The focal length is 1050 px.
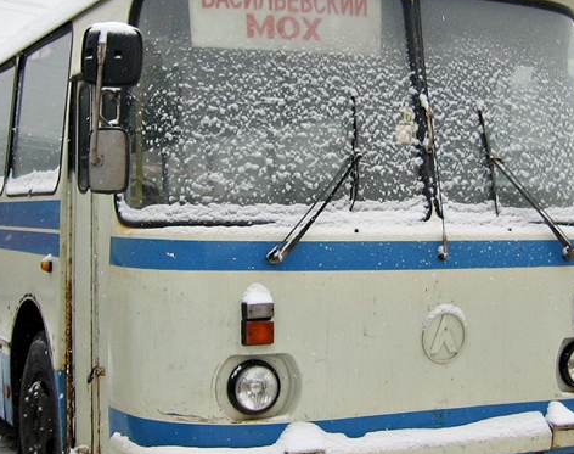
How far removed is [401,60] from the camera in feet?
15.2

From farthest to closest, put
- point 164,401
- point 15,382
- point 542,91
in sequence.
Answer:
point 15,382 → point 542,91 → point 164,401

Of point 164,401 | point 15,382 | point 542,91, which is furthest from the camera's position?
point 15,382

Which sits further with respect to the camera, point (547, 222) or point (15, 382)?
point (15, 382)

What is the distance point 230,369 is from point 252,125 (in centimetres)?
100

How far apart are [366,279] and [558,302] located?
3.37 feet

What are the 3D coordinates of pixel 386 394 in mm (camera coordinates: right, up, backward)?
(420, -709, -4432)

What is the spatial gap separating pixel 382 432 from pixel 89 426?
1.44 m

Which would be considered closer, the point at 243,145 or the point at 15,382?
the point at 243,145

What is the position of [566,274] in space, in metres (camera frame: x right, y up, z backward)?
(1.30, -0.22, -4.83)

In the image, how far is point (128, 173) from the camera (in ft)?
14.4

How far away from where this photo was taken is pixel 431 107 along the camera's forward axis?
15.2 ft

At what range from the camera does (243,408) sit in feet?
13.7

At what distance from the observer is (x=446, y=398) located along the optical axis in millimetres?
4544

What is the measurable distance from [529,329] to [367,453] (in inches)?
40.1

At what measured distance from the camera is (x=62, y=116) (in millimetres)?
5594

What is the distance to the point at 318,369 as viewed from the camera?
14.1 ft

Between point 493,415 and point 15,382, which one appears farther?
point 15,382

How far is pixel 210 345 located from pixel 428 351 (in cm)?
97

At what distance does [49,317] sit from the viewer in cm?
559

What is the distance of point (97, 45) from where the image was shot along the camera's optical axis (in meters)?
4.28

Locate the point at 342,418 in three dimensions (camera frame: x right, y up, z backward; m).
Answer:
(0.23, -0.79, -4.35)

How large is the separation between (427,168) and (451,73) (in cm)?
48
